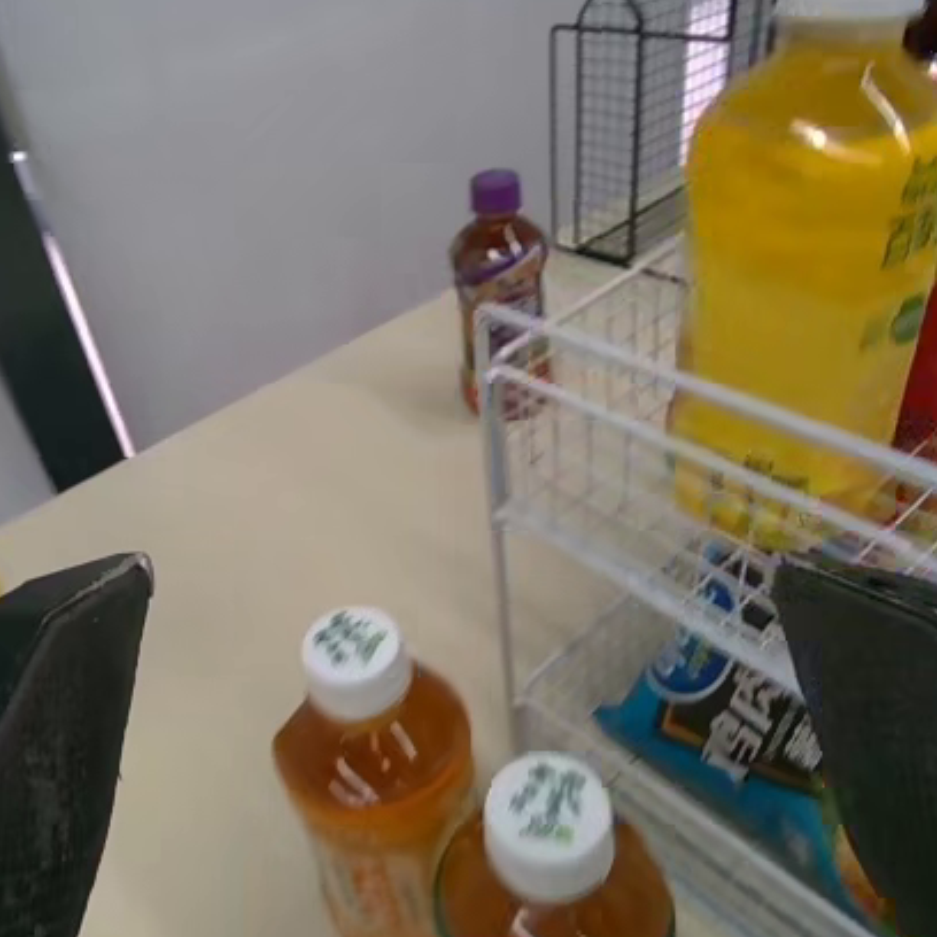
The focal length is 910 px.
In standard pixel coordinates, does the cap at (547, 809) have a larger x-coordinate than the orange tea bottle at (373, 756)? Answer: Yes.
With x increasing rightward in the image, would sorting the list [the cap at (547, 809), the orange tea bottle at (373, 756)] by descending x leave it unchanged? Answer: Yes.
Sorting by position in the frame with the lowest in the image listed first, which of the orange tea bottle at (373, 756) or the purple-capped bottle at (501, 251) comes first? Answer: The orange tea bottle.
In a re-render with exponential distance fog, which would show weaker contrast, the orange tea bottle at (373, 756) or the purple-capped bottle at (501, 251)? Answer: The purple-capped bottle.
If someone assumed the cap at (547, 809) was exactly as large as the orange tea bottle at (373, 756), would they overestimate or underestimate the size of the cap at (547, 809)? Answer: Overestimate.
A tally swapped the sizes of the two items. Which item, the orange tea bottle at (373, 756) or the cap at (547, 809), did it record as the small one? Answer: The orange tea bottle.
